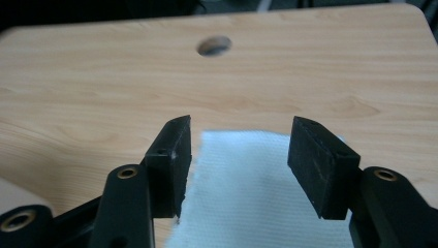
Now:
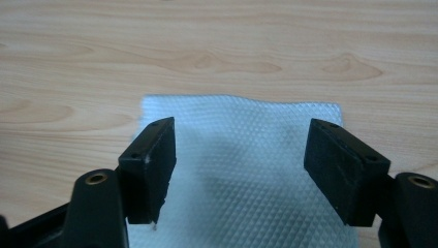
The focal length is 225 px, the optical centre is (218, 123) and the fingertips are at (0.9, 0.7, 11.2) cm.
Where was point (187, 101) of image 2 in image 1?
[233, 135]
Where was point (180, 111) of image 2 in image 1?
[228, 141]
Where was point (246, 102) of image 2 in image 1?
[275, 135]
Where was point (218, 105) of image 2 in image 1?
[255, 138]
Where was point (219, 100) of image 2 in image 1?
[255, 134]
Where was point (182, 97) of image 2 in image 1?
[229, 132]
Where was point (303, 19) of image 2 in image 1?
[316, 70]
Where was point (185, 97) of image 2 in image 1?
[231, 132]
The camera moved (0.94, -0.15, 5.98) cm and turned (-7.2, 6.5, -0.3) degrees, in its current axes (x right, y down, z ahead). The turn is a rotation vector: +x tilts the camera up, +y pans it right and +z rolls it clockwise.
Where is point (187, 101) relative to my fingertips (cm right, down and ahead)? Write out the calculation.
Same point in image 1: (233, 135)
Lens distortion: small
With the camera's turn undone = (233, 135) rotated by (7.2, -6.5, 0.3) degrees = (207, 107)
Parallax in x = 207 − 187 = 20 px
Pixels from centre = 207 − 218 = -11 px
Depth = (focal length × move right − pixels from centre × move ahead) ÷ parallax = (225 × 0.94 − (-11) × 5.98) ÷ 20 = (211.5 − (-65.78)) ÷ 20 = 277.28 ÷ 20 = 13.9 cm
Right of the camera = (x − centre x) × depth ÷ focal length = (187 − 218) × 13.9 ÷ 225 = -1.9 cm
Down from the camera = (y − centre y) × depth ÷ focal length = (101 − 123) × 13.9 ÷ 225 = -1.4 cm
From the fingertips = (right, down, depth) − fingertips = (-1.9, -1.4, 13.9) − (0.9, 0.7, 11.2) = (-2.8, -2.1, 2.7) cm
Would the fingertips close on that exact spot? no
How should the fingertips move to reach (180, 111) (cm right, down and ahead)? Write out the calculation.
Same point in image 1: (228, 141)
Lens distortion: small
With the camera's turn undone = (228, 141) rotated by (7.2, -6.5, 0.3) degrees = (202, 113)
Parallax in x = 202 − 180 = 22 px
Pixels from centre = 202 − 218 = -16 px
Depth = (focal length × move right − pixels from centre × move ahead) ÷ parallax = (225 × 0.94 − (-16) × 5.98) ÷ 22 = (211.5 − (-95.68)) ÷ 22 = 307.18 ÷ 22 = 14.0 cm
Right of the camera = (x − centre x) × depth ÷ focal length = (180 − 218) × 14.0 ÷ 225 = -2.4 cm
Down from the camera = (y − centre y) × depth ÷ focal length = (111 − 123) × 14.0 ÷ 225 = -0.7 cm
From the fingertips = (right, down, depth) − fingertips = (-2.4, -0.7, 14.0) − (0.9, 0.7, 11.2) = (-3.3, -1.4, 2.8) cm
Would the fingertips close on that exact spot? no
